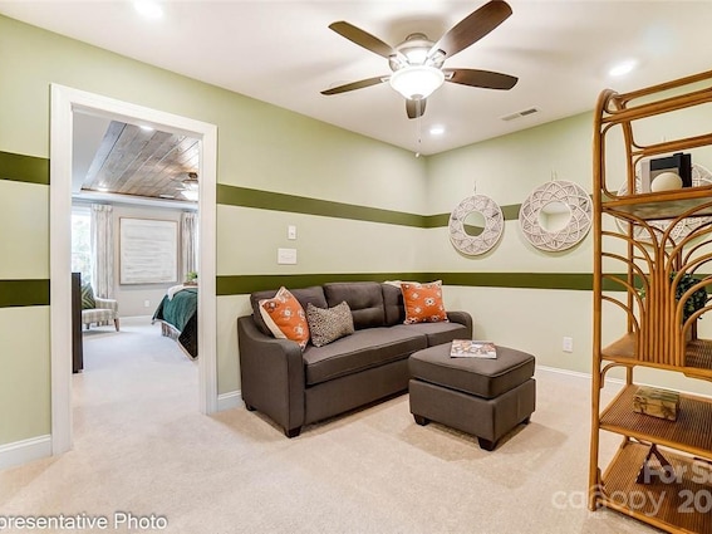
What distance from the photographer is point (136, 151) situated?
14.3 feet

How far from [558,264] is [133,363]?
466 cm

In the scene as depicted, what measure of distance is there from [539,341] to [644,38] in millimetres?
2539

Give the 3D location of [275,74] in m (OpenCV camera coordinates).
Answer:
(-0.58, -1.40, 2.73)

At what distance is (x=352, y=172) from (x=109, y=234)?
18.4 ft

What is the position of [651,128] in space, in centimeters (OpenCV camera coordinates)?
(238, -111, 288)

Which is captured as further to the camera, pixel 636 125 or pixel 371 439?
pixel 636 125

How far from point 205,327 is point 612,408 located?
2626 mm

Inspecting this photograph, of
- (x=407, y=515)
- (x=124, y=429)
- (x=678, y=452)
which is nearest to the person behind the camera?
(x=407, y=515)

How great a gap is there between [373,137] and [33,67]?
2773mm

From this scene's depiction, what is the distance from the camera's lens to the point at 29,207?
2202mm

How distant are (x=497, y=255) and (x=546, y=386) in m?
1.37

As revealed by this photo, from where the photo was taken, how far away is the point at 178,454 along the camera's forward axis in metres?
2.24

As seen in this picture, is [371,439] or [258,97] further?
[258,97]

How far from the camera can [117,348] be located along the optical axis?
200 inches

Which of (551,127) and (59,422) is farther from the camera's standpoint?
(551,127)

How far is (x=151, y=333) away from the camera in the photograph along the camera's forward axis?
6.23 m

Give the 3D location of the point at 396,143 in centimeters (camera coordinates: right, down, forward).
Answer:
(47, -142, 426)

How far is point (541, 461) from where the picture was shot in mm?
2032

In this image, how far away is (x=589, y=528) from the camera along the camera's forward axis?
151cm

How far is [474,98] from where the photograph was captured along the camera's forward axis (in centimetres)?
303

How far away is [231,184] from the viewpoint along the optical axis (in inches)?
117

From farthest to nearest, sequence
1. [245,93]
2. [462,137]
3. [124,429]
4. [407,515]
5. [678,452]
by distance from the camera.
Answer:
[462,137]
[245,93]
[124,429]
[678,452]
[407,515]
